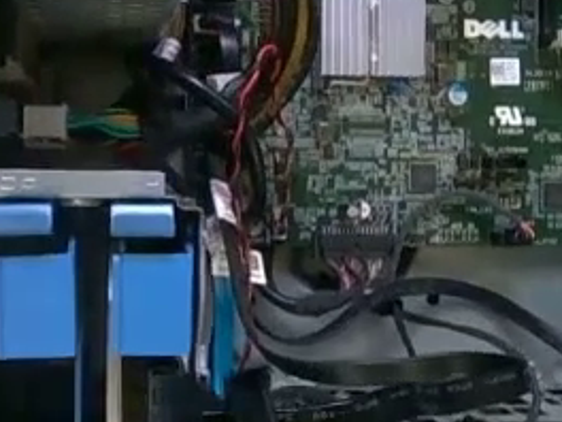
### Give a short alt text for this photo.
Inside of a computer with cables and circuit board

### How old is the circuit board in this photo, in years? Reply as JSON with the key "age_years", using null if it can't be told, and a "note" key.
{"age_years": null, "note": "The board's age can't be told from the photo."}

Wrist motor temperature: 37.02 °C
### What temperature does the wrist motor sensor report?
The wrist motor sensor reports 37.02 °C.

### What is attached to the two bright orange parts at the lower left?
The two parts at the lower left are blue, not orange.

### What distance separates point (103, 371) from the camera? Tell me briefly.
Somewhere near 234 mm.

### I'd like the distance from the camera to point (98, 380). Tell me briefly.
Estimated at 237 mm.

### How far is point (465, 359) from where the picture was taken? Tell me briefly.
I'd say 390 mm.

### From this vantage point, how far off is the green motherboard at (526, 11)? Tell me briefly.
380 mm, roughly.

